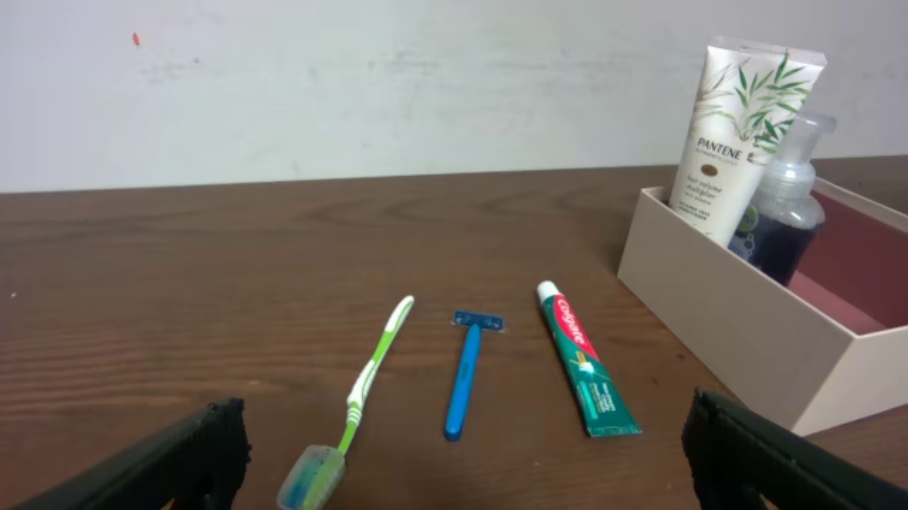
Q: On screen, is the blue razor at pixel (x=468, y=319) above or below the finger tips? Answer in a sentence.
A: In the picture, the blue razor at pixel (x=468, y=319) is above the finger tips.
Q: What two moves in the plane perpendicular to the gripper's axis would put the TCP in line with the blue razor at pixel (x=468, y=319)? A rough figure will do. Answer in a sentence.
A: The gripper should go 1 cm to the right and 13 cm down.
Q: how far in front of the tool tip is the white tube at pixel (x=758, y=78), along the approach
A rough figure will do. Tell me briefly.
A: 24 cm ahead.
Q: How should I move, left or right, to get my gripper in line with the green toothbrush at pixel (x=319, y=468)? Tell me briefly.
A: Left, judging by the image.
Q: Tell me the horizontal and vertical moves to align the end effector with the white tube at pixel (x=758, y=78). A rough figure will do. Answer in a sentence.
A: The move is 19 cm to the right and 5 cm up.
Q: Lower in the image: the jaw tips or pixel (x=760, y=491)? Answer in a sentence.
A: Pixel (x=760, y=491) is lower in the image.
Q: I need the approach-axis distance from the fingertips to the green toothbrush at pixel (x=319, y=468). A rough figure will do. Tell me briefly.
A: It's 10 cm.
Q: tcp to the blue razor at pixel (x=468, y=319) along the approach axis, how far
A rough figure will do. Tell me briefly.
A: I'd say 24 cm.
